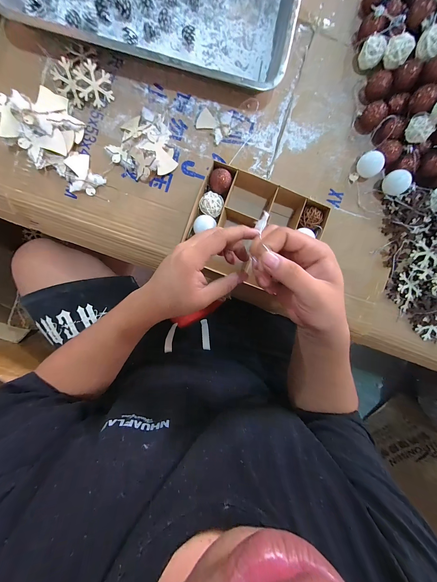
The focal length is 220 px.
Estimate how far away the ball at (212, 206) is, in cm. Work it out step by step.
Edges: (215, 192), (207, 215)
Physical size ≈ 4.1 cm
Size in the image = √((215 - 207)² + (215 - 192)²) = 24 px
Depth = focal length × physical size / size in the image = 220 × 4.1 / 24 = 37.6 cm
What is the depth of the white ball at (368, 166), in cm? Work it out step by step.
Edges: (356, 164), (384, 164)
Physical size ≈ 4.9 cm
Size in the image = 384 - 356 = 28 px
Depth = focal length × physical size / size in the image = 220 × 4.9 / 28 = 38.5 cm
